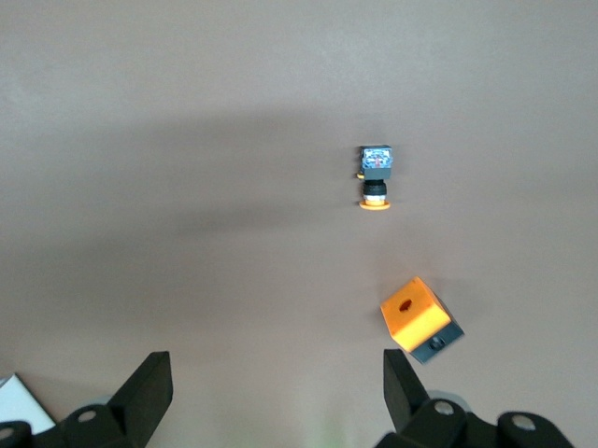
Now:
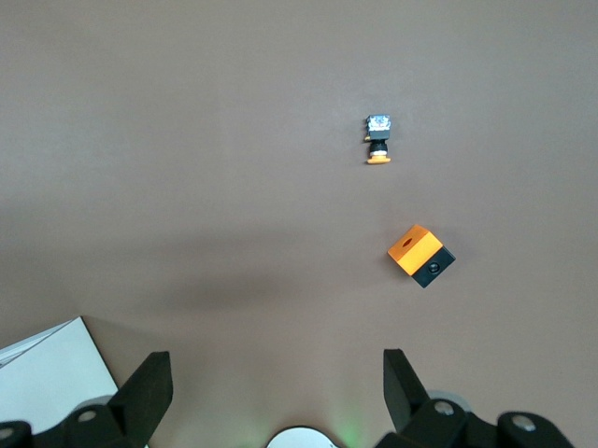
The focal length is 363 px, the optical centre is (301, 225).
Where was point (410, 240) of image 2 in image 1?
[409, 303]
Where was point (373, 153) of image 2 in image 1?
[368, 197]
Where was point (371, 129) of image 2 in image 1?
[366, 166]
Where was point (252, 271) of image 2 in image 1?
[217, 325]
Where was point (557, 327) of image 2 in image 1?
[571, 382]
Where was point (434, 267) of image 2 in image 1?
[436, 342]
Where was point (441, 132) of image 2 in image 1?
[459, 165]
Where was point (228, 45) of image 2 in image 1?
[164, 41]
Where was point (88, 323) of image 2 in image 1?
[27, 381]
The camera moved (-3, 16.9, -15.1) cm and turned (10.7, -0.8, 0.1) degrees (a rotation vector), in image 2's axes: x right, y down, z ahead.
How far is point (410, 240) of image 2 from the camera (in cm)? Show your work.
In image 1: (409, 303)
Lens distortion: small
Corrected for the turn = (409, 303) rotated by (-10.7, 0.8, -0.1) degrees = (422, 378)
Parallax in y = 378 - 240 = 138 px
Pixels from centre = 378 - 225 = 153 px
Depth = (focal length * move down - pixels from centre * move ahead) / parallax = (363 * 16.9 - 153 * (-15.1)) / 138 = (6134.7 - (-2310.3)) / 138 = 8445 / 138 = 61.2 cm
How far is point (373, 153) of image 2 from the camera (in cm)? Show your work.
In image 1: (368, 197)
Lens distortion: small
Corrected for the turn = (368, 197) rotated by (-10.7, 0.8, -0.1) degrees = (373, 265)
Parallax in y = 265 - 153 = 112 px
Pixels from centre = 265 - 225 = 40 px
Depth = (focal length * move down - pixels from centre * move ahead) / parallax = (363 * 16.9 - 40 * (-15.1)) / 112 = (6134.7 - (-604)) / 112 = 6738.7 / 112 = 60.2 cm
